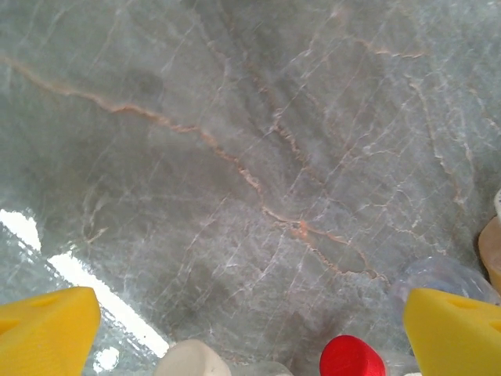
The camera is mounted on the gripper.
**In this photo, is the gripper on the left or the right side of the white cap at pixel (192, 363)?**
right

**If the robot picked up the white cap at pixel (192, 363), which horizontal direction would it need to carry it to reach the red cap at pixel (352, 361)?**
right

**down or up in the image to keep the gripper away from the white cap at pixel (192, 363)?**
up

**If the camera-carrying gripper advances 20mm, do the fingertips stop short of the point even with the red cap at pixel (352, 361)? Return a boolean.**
true

